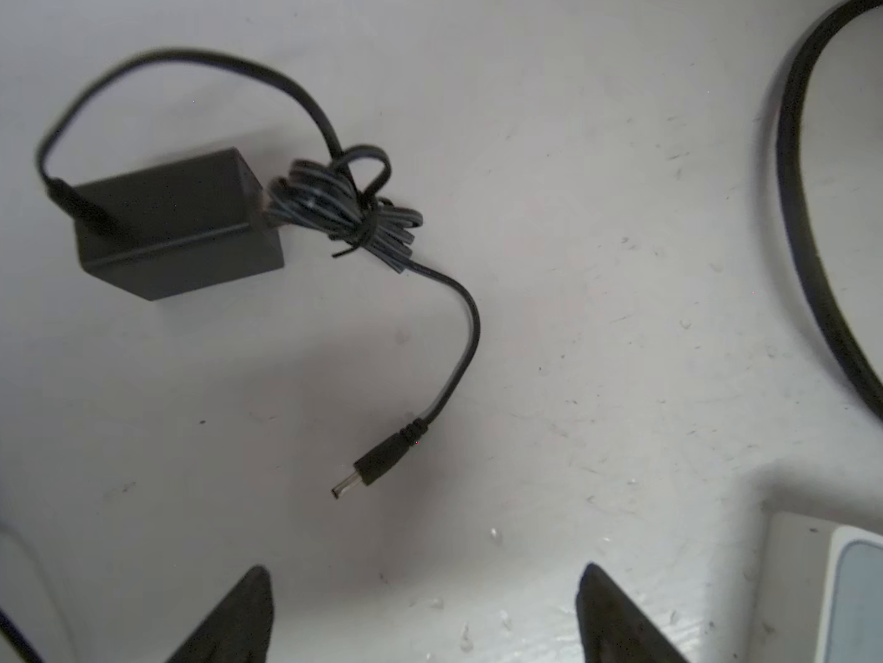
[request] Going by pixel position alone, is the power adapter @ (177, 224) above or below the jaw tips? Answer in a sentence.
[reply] In the image, the power adapter @ (177, 224) is above the jaw tips.
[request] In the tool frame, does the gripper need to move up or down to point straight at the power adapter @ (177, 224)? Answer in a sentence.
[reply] In the tool frame, the vertical direction toward the power adapter @ (177, 224) is up.
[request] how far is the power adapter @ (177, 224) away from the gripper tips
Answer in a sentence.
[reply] From the end effector fingertips to the power adapter @ (177, 224) it is 11.3cm.
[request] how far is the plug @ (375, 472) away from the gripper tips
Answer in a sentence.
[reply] From the end effector fingertips to the plug @ (375, 472) it is 4.7cm.
